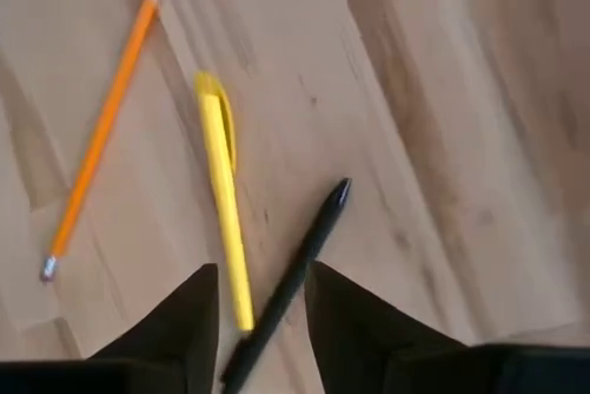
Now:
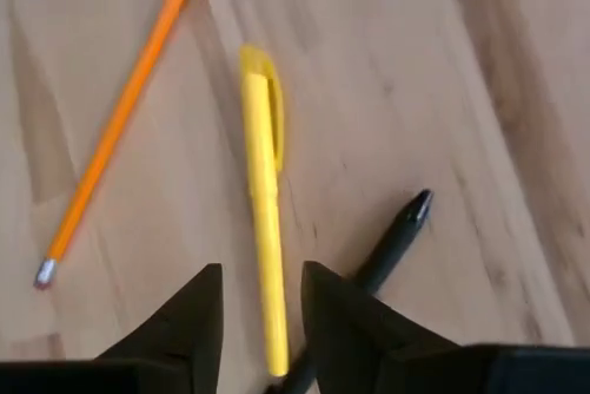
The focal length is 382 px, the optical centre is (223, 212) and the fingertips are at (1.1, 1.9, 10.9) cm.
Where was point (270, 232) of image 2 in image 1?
[231, 221]
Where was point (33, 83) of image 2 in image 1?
[21, 109]
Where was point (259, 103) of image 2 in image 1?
[214, 118]
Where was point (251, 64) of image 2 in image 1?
[205, 87]
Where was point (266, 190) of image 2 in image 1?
[226, 189]
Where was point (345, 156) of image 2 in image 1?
[285, 154]
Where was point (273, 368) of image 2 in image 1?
[242, 324]
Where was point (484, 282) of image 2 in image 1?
[391, 243]
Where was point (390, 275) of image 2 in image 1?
[323, 245]
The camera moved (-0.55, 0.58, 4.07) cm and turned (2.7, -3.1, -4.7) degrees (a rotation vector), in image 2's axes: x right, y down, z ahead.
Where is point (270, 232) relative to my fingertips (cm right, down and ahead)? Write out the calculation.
Same point in image 1: (231, 221)
Lens distortion: small
With the camera's turn undone = (231, 221) rotated by (-2.7, 3.1, 4.7) degrees = (250, 241)
Shift in x = 250 - 270 = -20 px
Pixels from centre = 250 - 223 = 27 px
Depth = (focal length · move right - pixels from centre · move ahead) / shift = (382 · (-0.55) - 27 · 4.07) / (-20) = (-210.1 - 109.89) / (-20) = -319.99 / (-20) = 16.0 cm
Right of the camera = (x - centre x) · depth / focal length = (270 - 223) · 16.0 / 382 = 2.0 cm
Down from the camera = (y - centre y) · depth / focal length = (232 - 212) · 16.0 / 382 = 0.8 cm
Offset = (right, down, depth) - fingertips = (2.0, 0.8, 16.0) - (1.1, 1.9, 10.9) = (0.9, -1.1, 5.1) cm
Between the fingers? no
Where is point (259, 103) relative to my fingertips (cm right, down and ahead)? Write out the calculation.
Same point in image 1: (214, 118)
Lens distortion: small
With the camera's turn undone = (214, 118) rotated by (-2.7, 3.1, 4.7) degrees = (242, 137)
Shift in y = 137 - 103 = 34 px
Pixels from centre = 137 - 212 = -75 px
Depth = (focal length · move down - pixels from centre · move ahead) / shift = (382 · 0.58 - (-75) · 4.07) / 34 = (221.56 - (-305.25)) / 34 = 526.81 / 34 = 15.5 cm
Right of the camera = (x - centre x) · depth / focal length = (259 - 223) · 15.5 / 382 = 1.5 cm
Down from the camera = (y - centre y) · depth / focal length = (103 - 212) · 15.5 / 382 = -4.4 cm
Offset = (right, down, depth) - fingertips = (1.5, -4.4, 15.5) - (1.1, 1.9, 10.9) = (0.4, -6.3, 4.6) cm
Between the fingers? no
